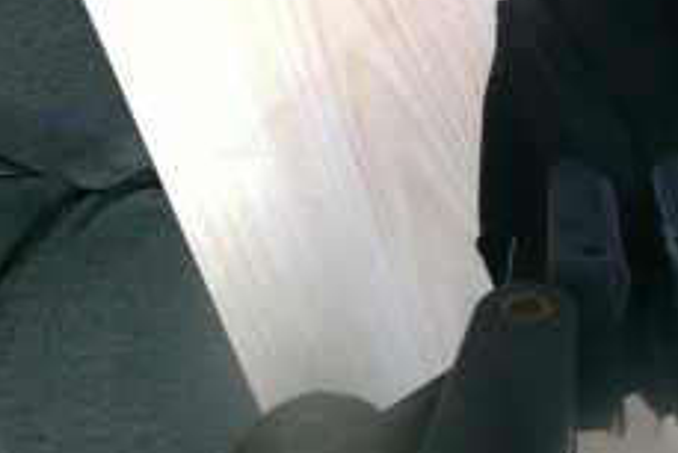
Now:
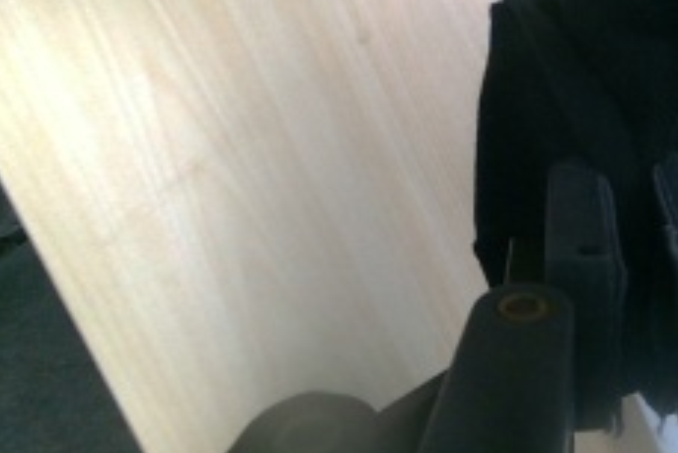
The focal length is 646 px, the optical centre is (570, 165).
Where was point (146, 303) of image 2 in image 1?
[279, 231]
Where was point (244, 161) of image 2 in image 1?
[411, 47]
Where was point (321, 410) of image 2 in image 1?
on the gripper
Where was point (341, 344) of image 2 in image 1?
hidden
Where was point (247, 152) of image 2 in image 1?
[415, 35]
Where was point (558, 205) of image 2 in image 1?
on the gripper
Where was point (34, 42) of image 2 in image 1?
out of view
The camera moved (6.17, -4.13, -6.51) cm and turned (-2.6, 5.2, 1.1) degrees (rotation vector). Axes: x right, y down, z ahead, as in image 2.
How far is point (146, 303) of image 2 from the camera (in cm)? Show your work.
Match in image 1: (279, 231)
Lens distortion: small
With the camera's turn undone = (279, 231) rotated by (2.6, -5.2, -1.1) degrees = (208, 210)
Parallax in y = 210 - 303 = -93 px
Pixels from centre = 210 - 165 = 45 px
Depth = (focal length * move down - pixels from centre * move ahead) / parallax = (646 * (-4.13) - 45 * (-6.51)) / (-93) = (-2667.98 - (-292.95)) / (-93) = -2375.03 / (-93) = 25.5 cm
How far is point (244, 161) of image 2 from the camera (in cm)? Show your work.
Match in image 1: (411, 47)
Lens distortion: small
With the camera's turn undone = (411, 47) rotated by (2.6, -5.2, -1.1) degrees = (343, 17)
Parallax in y = 17 - 161 = -144 px
Pixels from centre = 17 - 165 = -148 px
Depth = (focal length * move down - pixels from centre * move ahead) / parallax = (646 * (-4.13) - (-148) * (-6.51)) / (-144) = (-2667.98 - 963.48) / (-144) = -3631.46 / (-144) = 25.2 cm
